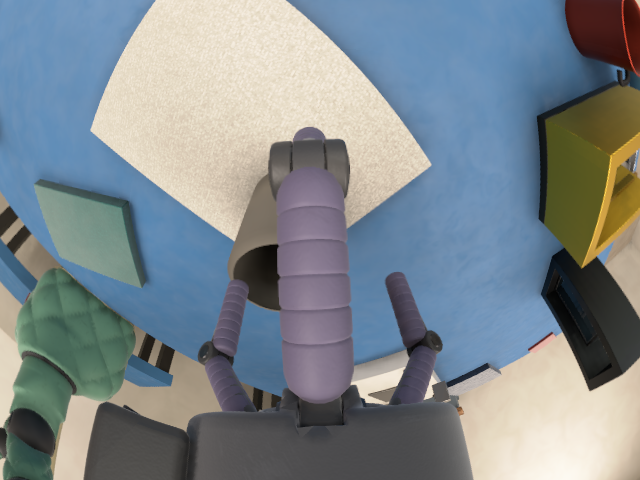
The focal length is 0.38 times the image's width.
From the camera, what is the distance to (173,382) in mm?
1375

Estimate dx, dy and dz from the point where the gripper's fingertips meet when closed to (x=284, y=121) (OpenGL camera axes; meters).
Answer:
(-0.029, 0.110, -0.068)

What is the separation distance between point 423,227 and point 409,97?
0.584ft

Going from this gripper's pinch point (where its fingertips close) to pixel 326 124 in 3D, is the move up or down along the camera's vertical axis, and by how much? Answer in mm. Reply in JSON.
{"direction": "up", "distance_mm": 108}

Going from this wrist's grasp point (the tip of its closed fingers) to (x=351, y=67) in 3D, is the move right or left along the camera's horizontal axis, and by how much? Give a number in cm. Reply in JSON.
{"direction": "right", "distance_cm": 3.0}

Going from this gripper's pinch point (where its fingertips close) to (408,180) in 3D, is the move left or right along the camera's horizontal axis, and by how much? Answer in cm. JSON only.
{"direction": "right", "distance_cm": 9.7}

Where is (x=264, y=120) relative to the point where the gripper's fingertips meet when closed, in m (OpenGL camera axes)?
(-0.047, 0.112, -0.066)

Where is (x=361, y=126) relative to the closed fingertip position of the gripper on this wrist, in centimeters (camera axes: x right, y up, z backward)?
(4.1, 10.8, -7.3)

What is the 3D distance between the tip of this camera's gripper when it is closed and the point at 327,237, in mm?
91

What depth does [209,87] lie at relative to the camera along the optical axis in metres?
0.173

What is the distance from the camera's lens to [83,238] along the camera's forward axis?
0.919ft

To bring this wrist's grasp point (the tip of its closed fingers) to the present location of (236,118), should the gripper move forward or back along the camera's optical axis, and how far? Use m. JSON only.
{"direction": "forward", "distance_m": 0.062}

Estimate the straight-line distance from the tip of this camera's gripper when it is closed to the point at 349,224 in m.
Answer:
0.150

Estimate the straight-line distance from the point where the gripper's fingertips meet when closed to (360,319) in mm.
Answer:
372

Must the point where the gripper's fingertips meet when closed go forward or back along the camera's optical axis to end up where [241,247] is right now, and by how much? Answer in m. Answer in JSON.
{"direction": "forward", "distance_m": 0.019}

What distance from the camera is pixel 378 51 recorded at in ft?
0.597

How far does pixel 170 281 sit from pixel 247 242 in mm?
324

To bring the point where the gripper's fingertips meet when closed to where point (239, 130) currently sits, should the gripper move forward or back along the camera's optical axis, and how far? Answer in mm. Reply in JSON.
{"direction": "forward", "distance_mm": 70}

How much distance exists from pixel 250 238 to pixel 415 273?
0.313 metres

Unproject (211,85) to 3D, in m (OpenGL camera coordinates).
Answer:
(-0.097, 0.137, -0.172)
